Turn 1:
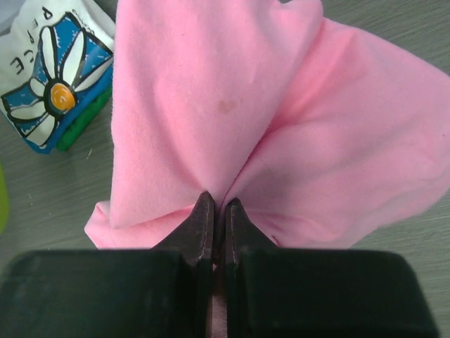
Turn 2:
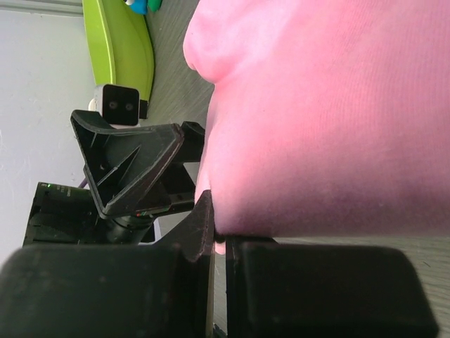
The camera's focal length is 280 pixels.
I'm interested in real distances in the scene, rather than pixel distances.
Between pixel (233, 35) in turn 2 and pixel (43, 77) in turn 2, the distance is 674mm.
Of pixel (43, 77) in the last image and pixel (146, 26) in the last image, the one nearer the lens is pixel (146, 26) in the last image.
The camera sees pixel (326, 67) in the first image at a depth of 118mm.
